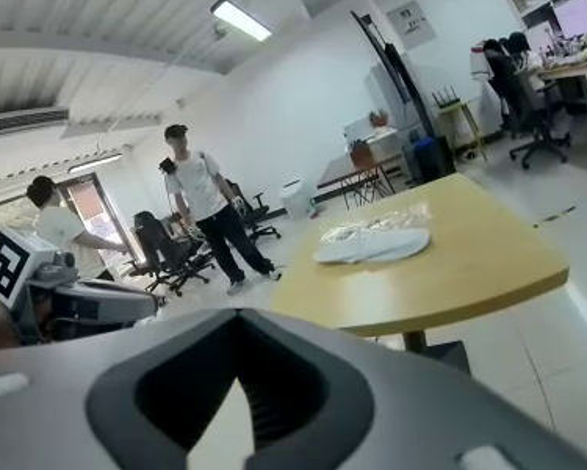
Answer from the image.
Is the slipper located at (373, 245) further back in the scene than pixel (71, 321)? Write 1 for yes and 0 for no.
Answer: 1
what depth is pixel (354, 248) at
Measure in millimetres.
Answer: 630 mm
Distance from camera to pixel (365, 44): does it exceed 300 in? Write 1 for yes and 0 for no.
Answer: 0
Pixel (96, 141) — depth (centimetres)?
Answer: 336.9 cm
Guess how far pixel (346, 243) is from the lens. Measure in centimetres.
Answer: 66.6 cm
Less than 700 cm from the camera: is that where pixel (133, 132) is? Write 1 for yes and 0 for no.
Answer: 1
